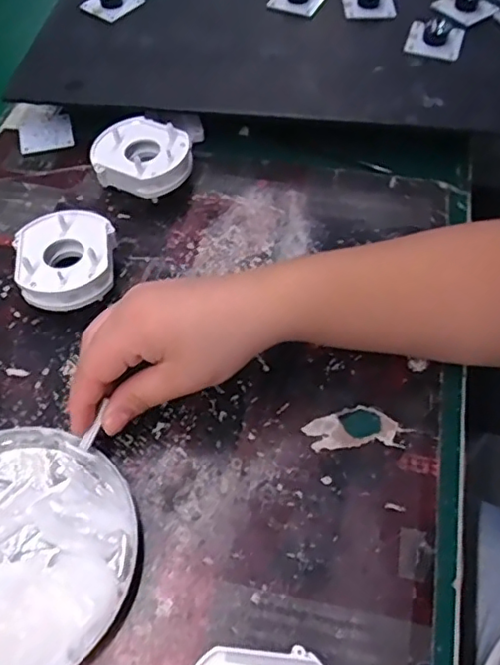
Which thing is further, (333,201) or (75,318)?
(333,201)

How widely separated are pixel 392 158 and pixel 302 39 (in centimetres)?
14.8

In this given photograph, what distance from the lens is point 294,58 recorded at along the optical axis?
488 mm

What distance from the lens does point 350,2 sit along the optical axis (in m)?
0.523

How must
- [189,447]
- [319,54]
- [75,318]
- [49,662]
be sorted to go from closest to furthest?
[49,662]
[189,447]
[75,318]
[319,54]

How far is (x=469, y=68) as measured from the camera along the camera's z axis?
18.85 inches

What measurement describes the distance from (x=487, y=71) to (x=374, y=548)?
0.390m

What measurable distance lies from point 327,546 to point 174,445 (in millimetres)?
100

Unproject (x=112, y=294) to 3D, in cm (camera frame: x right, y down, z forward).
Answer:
(-9.3, -2.6, 39.7)

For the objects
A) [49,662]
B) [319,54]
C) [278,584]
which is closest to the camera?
[49,662]

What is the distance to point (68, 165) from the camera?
1.543 ft

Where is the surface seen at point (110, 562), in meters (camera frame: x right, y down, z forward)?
(-0.071, 0.117, 0.304)

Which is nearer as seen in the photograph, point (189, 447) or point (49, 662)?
point (49, 662)

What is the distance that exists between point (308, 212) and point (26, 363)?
22.3 cm

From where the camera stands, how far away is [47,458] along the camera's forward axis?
335 millimetres

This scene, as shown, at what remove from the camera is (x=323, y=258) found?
330mm

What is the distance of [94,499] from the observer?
320mm

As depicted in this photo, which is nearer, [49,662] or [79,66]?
[49,662]

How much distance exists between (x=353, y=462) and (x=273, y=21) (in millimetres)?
400

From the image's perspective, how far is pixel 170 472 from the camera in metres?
0.331

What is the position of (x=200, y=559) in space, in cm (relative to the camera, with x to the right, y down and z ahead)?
(-2.6, 11.7, 30.6)

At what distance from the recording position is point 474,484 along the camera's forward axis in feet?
2.826

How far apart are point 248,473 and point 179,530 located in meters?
0.047
